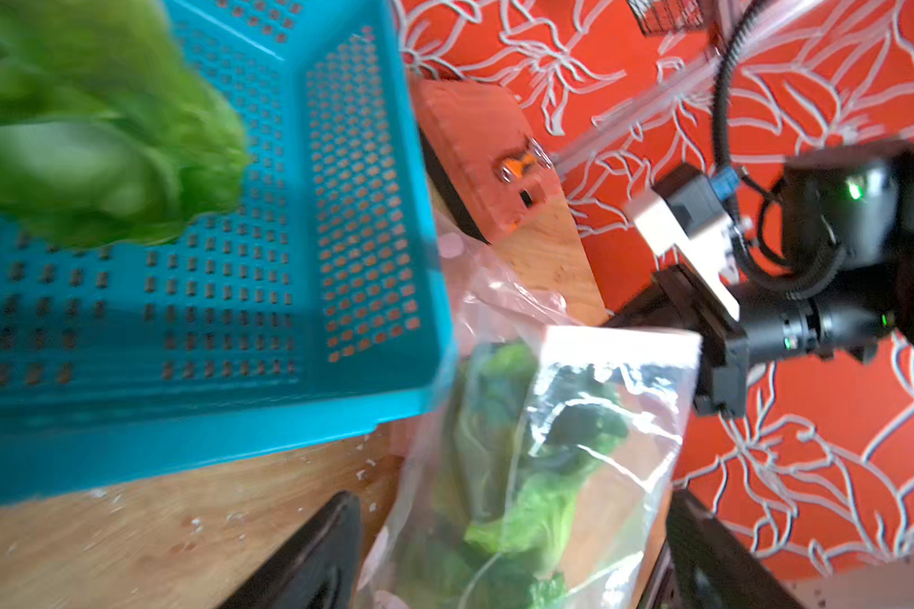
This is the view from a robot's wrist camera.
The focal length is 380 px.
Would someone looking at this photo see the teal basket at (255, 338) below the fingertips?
No.
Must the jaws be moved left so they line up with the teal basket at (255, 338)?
Yes.
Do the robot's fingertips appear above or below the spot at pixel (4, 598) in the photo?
Above.
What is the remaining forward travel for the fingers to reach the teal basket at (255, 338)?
14.0 centimetres.
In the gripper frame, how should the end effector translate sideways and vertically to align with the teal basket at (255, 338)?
Left by 16.3 centimetres; down by 4.4 centimetres.
